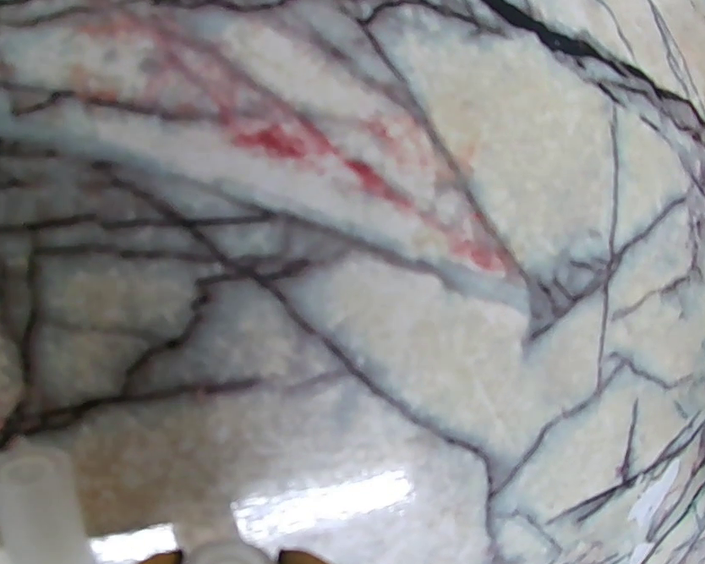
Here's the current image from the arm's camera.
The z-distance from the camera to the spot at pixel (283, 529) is 0.109 meters.
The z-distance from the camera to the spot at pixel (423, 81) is 0.106 meters.
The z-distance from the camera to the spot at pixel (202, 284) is 0.093 meters.
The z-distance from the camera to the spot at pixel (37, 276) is 0.080 meters.
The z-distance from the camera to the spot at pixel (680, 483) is 0.199 meters.
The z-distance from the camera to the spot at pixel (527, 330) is 0.130 meters.
